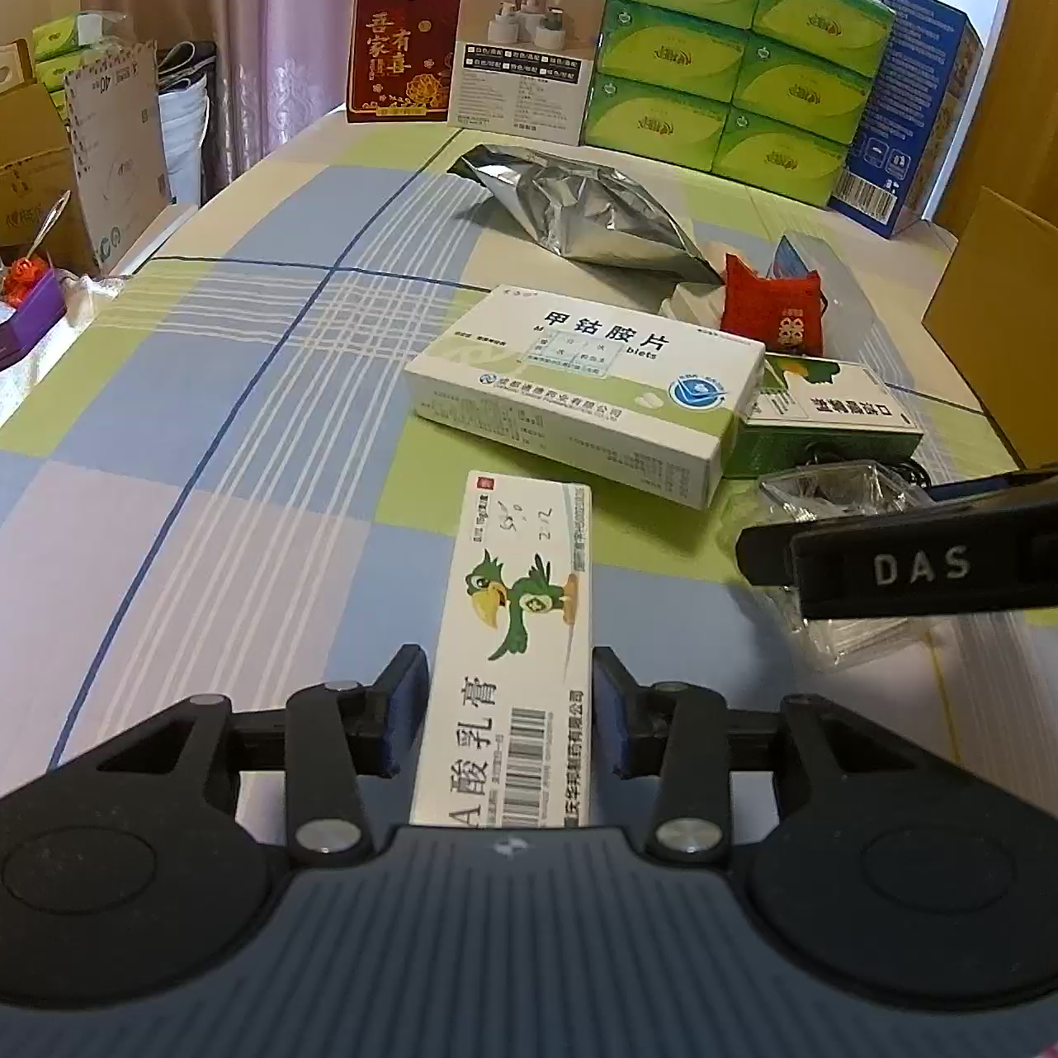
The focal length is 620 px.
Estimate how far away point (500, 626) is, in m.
0.150
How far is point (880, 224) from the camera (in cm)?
51.6
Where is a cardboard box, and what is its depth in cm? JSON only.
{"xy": [505, 743], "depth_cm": 12.9}
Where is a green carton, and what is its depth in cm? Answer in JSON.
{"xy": [670, 49], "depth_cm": 43.8}
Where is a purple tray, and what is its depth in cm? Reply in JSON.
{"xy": [10, 341], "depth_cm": 62.7}
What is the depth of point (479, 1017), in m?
0.037
